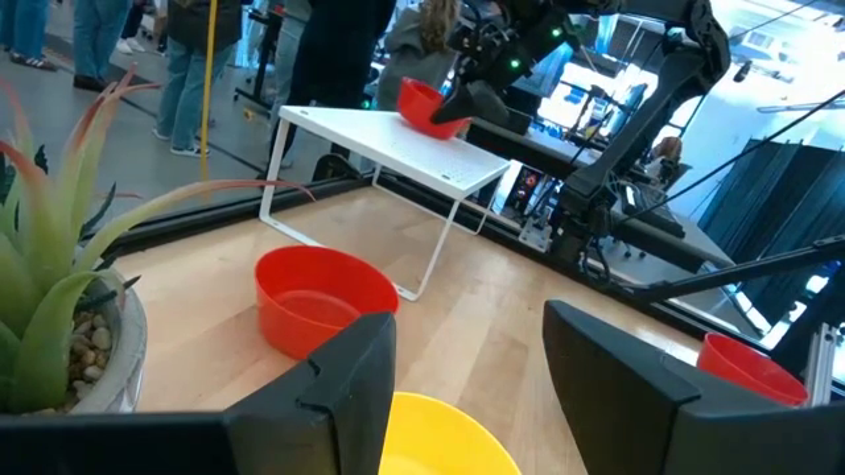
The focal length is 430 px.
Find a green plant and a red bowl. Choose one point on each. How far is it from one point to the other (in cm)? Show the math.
Green plant: at (48, 272), depth: about 16.5 cm
Red bowl: at (420, 99), depth: about 60.2 cm
Gap across the image: about 25.4 cm
Depth gap = 60.2 - 16.5 = 43.7 cm
Distance = sqrt(gap across the image^2 + depth gap^2) = sqrt(25.4^2 + 43.7^2) = 50.5 cm
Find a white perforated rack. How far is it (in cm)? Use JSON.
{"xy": [427, 166], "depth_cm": 43.7}
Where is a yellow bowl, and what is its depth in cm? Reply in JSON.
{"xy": [439, 443], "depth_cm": 26.5}
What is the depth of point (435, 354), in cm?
39.3
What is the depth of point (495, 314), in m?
0.505
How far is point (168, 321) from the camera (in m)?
0.311
